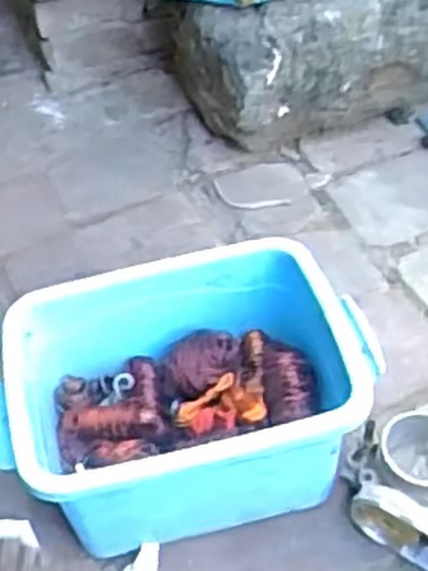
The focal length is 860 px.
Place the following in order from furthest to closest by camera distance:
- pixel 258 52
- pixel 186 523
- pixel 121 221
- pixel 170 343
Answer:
pixel 121 221 → pixel 258 52 → pixel 170 343 → pixel 186 523

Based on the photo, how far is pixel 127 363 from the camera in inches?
30.29

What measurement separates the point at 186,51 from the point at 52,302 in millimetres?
421

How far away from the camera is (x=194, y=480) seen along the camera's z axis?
24.72 inches

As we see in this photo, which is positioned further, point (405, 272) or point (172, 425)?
point (405, 272)

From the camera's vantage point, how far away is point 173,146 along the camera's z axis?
102.5 centimetres

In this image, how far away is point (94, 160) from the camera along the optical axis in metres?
1.020

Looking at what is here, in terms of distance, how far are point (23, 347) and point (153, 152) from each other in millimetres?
379

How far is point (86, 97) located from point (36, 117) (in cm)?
7.4

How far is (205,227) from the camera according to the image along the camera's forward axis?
94.2 centimetres

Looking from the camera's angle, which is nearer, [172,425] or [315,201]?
[172,425]

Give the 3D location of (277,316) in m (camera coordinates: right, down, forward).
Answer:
(0.055, 0.027, 0.764)

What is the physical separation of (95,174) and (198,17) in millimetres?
219

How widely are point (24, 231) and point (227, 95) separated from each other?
0.902 ft

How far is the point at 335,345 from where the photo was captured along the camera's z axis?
0.697m

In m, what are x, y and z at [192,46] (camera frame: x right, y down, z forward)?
(-0.025, -0.281, 0.989)

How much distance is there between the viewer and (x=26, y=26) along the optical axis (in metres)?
1.162

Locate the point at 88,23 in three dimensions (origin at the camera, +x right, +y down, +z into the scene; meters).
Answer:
(-0.157, -0.329, 1.048)

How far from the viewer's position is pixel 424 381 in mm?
810

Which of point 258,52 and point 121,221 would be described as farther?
point 121,221

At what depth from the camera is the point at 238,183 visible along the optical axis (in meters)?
0.972

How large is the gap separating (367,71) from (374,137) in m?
0.089

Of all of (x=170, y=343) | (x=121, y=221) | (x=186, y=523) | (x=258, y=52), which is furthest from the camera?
(x=121, y=221)
